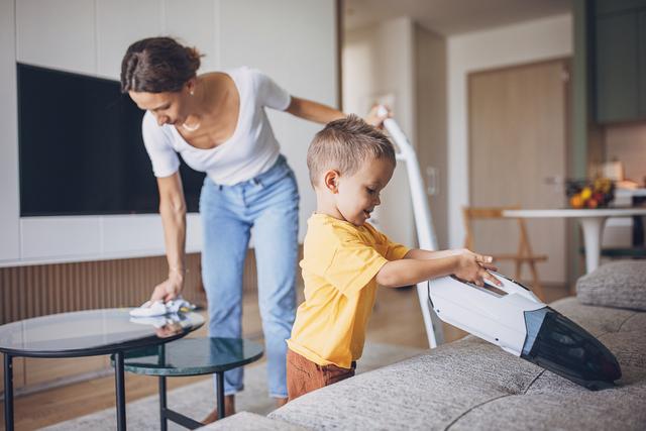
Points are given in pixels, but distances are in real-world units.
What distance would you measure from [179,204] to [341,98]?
8.26ft

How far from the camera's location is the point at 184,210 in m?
1.84

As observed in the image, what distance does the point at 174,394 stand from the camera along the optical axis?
2336mm

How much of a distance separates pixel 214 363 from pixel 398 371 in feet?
1.85

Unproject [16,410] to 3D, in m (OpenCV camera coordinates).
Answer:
(-1.16, 0.74, 2.21)

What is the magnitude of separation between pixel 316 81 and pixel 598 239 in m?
2.01

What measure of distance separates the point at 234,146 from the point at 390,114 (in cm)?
47

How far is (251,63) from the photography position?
3445 millimetres

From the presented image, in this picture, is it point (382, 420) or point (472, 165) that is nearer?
point (382, 420)

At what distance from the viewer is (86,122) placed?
2705mm

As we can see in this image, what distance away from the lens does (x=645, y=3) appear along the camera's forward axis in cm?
471

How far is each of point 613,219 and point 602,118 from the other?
86 cm

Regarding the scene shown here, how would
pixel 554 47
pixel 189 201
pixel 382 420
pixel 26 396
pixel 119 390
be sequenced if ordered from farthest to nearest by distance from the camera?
1. pixel 554 47
2. pixel 189 201
3. pixel 26 396
4. pixel 119 390
5. pixel 382 420

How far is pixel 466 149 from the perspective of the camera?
627 centimetres

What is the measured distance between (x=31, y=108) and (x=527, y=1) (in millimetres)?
4361

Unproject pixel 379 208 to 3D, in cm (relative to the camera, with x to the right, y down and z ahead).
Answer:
(55, -7, 575)

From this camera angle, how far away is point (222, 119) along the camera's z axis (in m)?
1.79

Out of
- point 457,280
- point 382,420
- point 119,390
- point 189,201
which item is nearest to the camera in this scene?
point 382,420

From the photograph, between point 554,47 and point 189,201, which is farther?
point 554,47

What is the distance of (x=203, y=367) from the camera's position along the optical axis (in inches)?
56.0

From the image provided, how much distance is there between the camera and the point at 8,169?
7.77 feet

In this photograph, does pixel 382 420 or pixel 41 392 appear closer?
pixel 382 420

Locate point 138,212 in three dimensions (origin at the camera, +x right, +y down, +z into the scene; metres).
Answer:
(-0.92, -0.02, 2.91)
